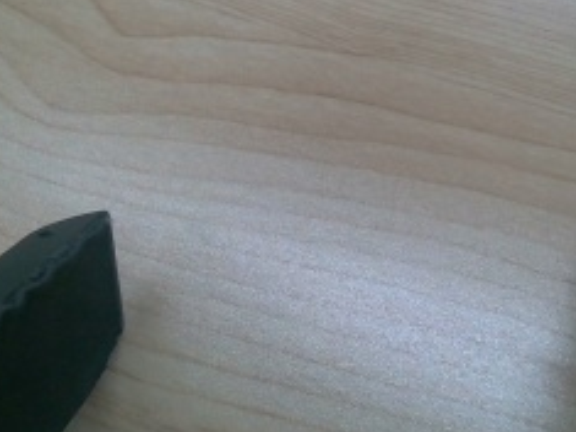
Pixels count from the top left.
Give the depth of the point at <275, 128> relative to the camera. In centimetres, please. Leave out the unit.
11.7
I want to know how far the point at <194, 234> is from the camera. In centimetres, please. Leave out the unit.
10.8
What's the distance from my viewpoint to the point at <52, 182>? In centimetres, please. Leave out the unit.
11.5
